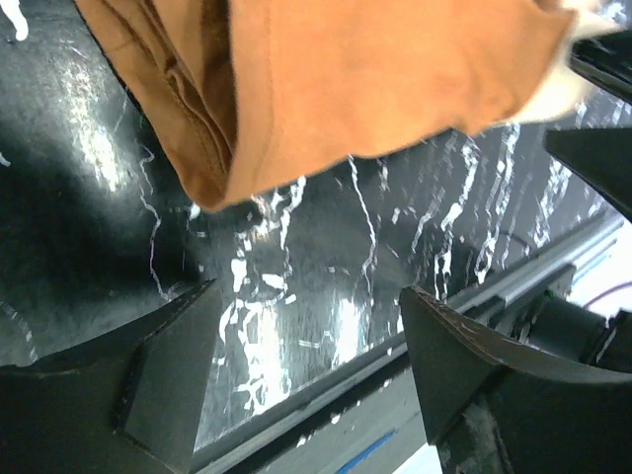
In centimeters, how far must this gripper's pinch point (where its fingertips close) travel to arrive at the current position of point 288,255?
3.2

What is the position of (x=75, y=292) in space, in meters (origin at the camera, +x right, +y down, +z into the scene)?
(-0.078, 0.017, 0.124)

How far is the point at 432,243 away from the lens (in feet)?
0.834

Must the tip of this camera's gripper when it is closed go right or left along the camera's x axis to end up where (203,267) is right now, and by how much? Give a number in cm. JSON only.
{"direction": "left", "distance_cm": 4.3}

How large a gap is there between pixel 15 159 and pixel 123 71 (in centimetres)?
3.7

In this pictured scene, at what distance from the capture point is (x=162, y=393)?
0.301ft

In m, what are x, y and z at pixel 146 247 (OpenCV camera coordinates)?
(-0.059, 0.002, 0.133)

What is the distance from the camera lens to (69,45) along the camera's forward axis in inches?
3.97

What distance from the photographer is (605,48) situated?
0.537 ft

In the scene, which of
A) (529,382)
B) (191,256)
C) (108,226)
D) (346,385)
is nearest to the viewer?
(529,382)

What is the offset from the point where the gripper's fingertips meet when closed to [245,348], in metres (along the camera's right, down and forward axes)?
(-0.032, 0.031, 0.031)

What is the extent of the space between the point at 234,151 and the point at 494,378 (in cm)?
8.4

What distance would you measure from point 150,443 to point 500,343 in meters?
0.083

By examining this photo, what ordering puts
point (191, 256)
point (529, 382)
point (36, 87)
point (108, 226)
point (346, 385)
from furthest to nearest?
1. point (346, 385)
2. point (191, 256)
3. point (108, 226)
4. point (36, 87)
5. point (529, 382)

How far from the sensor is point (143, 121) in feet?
0.389

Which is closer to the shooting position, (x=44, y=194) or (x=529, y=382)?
(x=529, y=382)

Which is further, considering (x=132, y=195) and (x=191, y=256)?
(x=191, y=256)

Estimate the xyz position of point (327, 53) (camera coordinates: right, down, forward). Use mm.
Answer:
(3, -59, 122)

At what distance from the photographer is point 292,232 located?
0.174 meters

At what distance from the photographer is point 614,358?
0.343 m

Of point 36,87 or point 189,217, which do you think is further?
point 189,217

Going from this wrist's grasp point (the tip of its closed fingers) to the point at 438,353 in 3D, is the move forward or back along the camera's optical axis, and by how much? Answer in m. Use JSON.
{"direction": "back", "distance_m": 0.045}

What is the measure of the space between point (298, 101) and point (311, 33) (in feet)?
0.065

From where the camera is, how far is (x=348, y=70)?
130 millimetres

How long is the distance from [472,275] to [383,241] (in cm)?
13.1

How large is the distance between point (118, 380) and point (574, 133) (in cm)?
26.2

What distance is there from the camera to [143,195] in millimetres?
127
